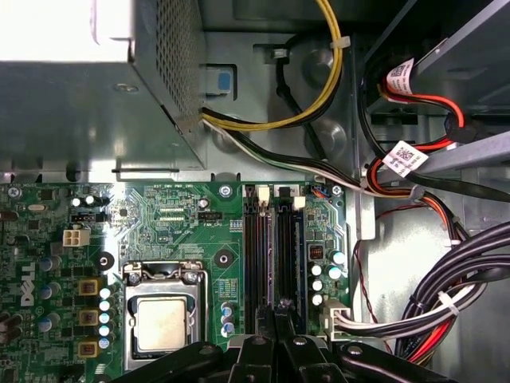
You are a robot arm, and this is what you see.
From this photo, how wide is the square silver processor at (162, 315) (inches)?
My estimate is 1.2 in.
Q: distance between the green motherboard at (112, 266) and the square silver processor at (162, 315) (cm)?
They're about 4.4 cm apart.
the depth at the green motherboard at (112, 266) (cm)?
I'd estimate 19.8 cm.
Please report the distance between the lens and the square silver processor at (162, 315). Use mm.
Depth: 193 mm.
